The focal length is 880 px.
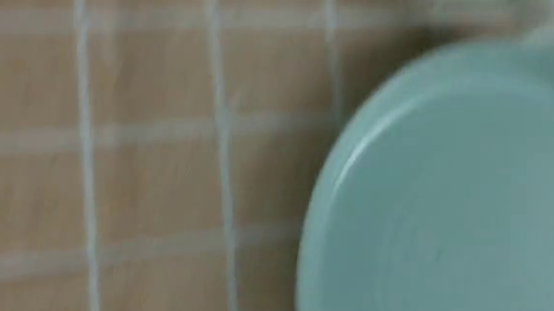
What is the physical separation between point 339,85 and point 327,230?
0.061 m

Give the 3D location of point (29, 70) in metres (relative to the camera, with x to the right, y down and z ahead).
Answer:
(-0.088, -0.031, 0.330)

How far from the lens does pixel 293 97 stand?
354 mm

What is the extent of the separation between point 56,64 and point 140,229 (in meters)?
0.068

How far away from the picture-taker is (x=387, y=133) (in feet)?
1.179

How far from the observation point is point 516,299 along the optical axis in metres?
0.368

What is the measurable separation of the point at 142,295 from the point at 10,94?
0.086 meters

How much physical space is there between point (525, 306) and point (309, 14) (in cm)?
15.5

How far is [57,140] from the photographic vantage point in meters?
0.329

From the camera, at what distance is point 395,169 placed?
0.358 meters

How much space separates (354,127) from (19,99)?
0.401ft

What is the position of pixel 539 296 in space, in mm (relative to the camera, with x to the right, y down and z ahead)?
(113, 61, 370)

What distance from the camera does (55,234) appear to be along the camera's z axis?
0.323 m

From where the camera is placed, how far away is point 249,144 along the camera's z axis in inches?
13.59

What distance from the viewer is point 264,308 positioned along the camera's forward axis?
1.102ft

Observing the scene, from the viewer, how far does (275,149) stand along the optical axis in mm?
348

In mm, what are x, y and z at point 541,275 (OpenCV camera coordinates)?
(115, 52, 373)

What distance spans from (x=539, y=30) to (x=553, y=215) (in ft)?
0.292
